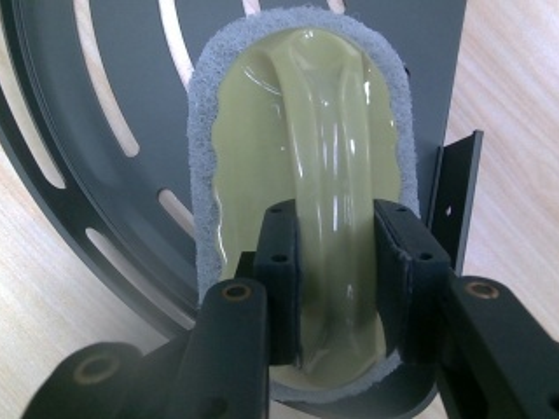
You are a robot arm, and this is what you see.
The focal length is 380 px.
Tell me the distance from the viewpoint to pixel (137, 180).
0.185 metres.
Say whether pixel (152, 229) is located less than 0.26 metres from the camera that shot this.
Yes.
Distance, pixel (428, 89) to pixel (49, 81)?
0.182 metres.
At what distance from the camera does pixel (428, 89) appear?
0.183 metres.
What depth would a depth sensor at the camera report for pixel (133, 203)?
0.184 metres.
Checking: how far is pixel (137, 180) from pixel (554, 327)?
0.221 metres.
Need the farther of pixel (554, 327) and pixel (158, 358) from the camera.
Pixel (554, 327).
